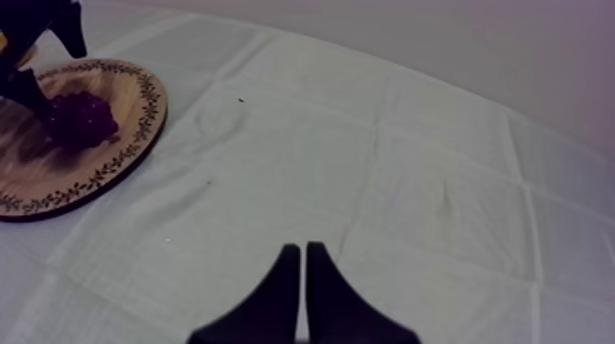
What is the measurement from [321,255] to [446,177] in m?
0.342

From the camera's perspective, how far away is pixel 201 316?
239mm

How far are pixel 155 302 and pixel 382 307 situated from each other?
0.595 feet

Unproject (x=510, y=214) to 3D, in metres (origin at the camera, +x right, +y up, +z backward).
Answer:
(0.235, -0.050, -0.389)

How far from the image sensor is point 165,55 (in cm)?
46.5

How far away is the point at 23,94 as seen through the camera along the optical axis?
0.263 metres

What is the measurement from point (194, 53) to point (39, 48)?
0.289 m

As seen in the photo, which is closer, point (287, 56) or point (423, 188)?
point (423, 188)

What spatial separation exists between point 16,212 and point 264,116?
293 mm

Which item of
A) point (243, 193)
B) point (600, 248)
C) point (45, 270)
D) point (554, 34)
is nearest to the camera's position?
point (45, 270)

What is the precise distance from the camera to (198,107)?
0.397 m

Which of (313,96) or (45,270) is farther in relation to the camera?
(313,96)

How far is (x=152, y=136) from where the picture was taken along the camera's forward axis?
334mm

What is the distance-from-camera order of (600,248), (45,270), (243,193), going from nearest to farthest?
(45,270) < (243,193) < (600,248)

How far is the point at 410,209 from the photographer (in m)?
0.360

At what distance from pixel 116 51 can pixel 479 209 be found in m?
0.544

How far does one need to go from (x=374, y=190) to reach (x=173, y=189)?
0.201 meters

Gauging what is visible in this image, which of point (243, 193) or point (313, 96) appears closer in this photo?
point (243, 193)

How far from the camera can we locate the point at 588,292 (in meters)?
0.326

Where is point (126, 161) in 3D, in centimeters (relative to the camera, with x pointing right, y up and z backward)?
(-18.3, 1.1, -30.6)

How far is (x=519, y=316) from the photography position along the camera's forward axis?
29.1 cm

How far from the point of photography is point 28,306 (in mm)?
194

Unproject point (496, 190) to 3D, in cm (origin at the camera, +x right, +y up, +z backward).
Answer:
(22.7, -2.2, -41.2)
